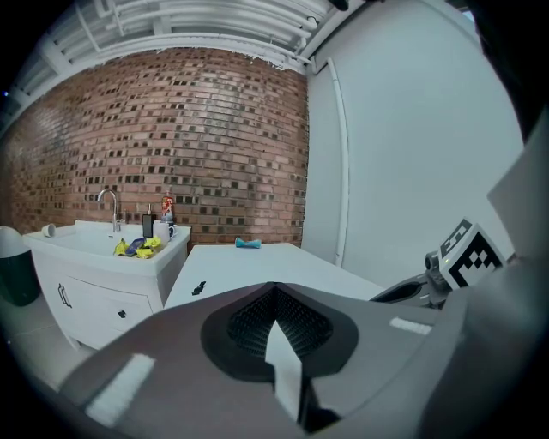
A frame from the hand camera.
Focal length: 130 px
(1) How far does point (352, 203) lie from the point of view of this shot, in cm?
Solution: Approximately 65.6 cm
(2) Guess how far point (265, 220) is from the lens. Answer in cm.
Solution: Approximately 93.7 cm
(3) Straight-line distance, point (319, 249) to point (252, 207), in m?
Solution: Approximately 0.560 m
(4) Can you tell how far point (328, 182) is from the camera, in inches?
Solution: Approximately 32.3 in
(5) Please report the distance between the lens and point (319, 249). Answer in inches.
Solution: Approximately 34.4 in
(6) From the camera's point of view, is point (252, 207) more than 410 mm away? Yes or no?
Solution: Yes
